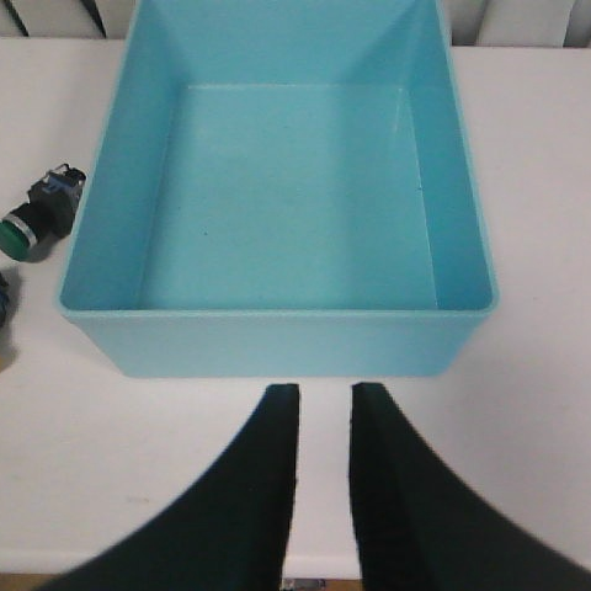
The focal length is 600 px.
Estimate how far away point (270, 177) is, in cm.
50.0
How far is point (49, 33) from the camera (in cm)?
59.9
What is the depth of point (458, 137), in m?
0.40
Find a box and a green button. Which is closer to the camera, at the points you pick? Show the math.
Box: at (278, 224), depth ≈ 47.3 cm
Green button: at (4, 234), depth ≈ 42.8 cm
Depths: 42.8 < 47.3
Closer to the camera: green button
